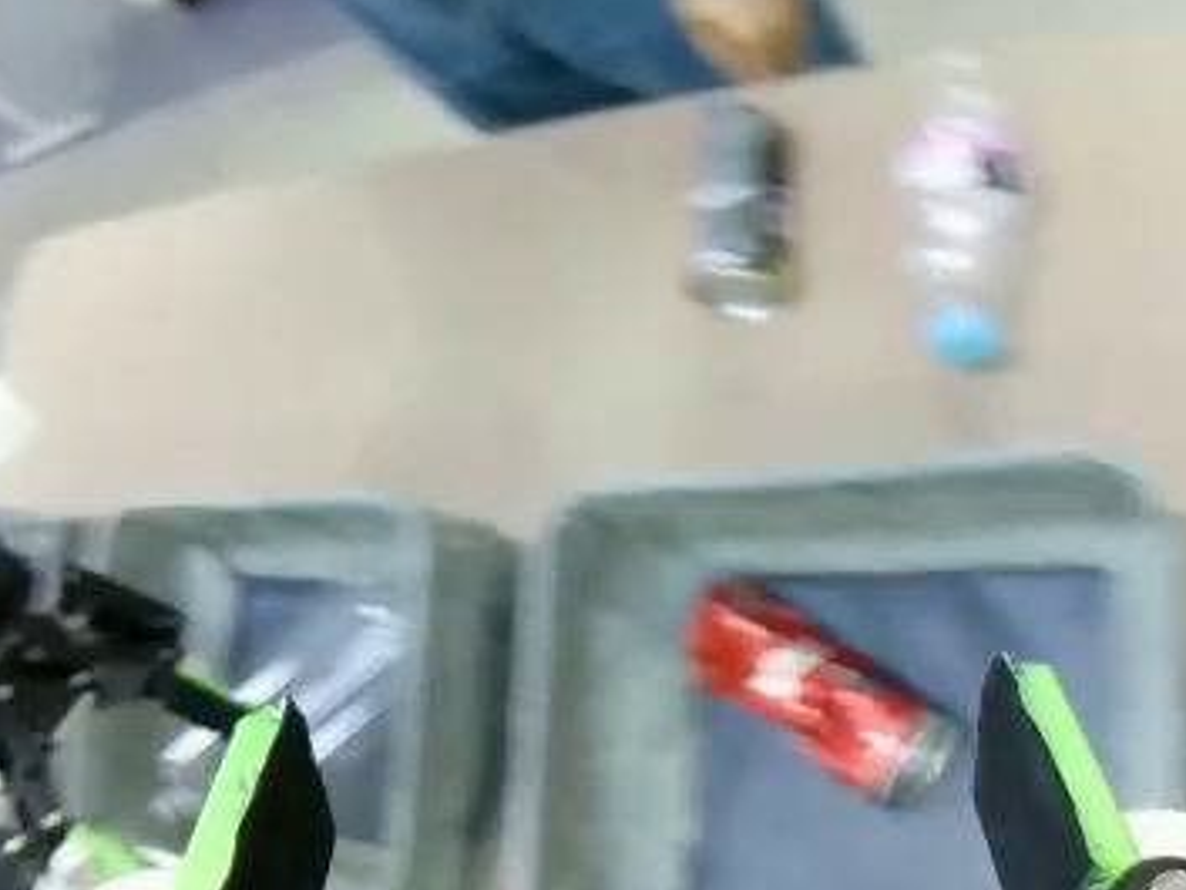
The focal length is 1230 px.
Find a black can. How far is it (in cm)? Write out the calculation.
Pixel: (740, 206)
Edges: (742, 105), (742, 317)
Span in pixels = 317 - 105 = 212 px
Actual span ≈ 11.9 cm
Depth = focal length · actual span / span in pixels = 1230 · 11.9 / 212 = 69.0 cm
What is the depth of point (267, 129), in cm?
248.7
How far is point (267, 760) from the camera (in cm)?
13.0
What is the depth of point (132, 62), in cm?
300.7
